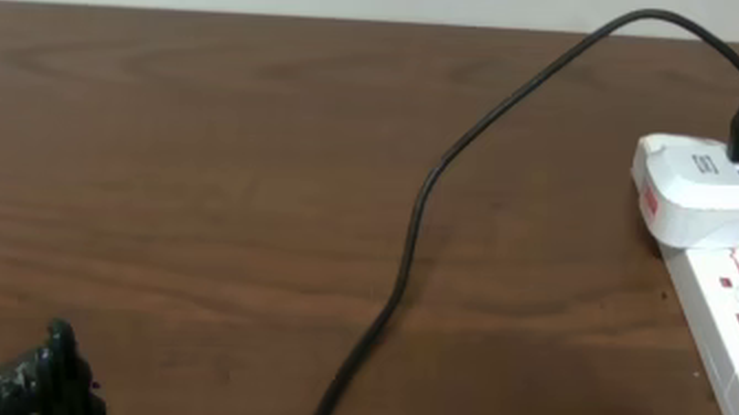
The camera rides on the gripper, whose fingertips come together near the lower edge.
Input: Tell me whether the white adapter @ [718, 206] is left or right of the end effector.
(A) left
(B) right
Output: B
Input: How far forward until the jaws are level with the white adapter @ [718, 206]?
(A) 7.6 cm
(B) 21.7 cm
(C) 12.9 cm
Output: B
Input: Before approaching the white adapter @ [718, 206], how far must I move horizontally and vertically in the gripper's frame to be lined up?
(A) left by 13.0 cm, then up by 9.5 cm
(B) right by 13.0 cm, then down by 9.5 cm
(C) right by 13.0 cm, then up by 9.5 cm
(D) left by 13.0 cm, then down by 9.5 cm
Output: B
